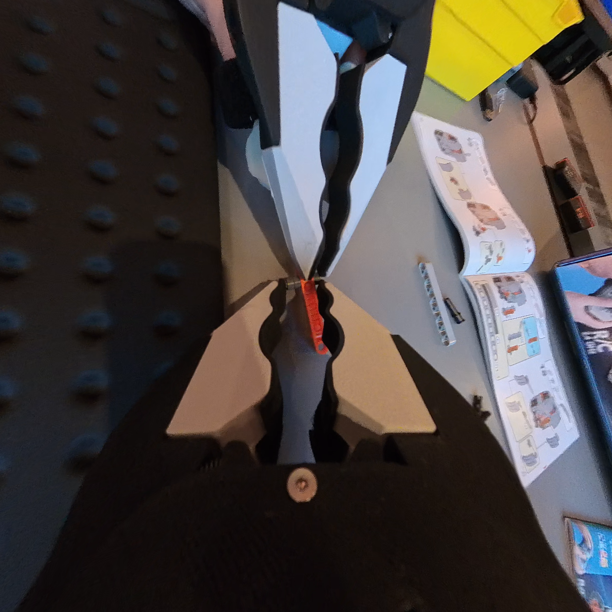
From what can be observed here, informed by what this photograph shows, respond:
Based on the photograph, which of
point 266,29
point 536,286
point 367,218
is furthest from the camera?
point 536,286

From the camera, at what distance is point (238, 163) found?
16.3 cm

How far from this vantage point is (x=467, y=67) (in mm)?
289

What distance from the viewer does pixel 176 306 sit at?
11.0 centimetres

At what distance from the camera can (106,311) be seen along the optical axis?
0.321 feet

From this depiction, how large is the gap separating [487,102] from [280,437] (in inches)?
18.65

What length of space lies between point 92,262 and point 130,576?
0.330 feet

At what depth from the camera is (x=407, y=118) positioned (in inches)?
4.98

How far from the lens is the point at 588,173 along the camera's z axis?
10.387ft

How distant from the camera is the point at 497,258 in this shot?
253 millimetres

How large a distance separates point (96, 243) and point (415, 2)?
0.161 m

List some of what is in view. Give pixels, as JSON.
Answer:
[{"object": "beam", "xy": [314, 317]}]

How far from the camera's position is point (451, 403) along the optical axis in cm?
7.0

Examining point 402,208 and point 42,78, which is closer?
point 42,78

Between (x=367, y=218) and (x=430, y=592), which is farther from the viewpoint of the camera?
(x=367, y=218)

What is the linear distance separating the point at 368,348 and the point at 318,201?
0.071 meters

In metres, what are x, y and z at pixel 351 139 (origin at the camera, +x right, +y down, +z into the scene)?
(0.021, -0.079, 0.122)

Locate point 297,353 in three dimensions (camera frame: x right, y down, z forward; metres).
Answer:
(-0.005, 0.028, 0.152)
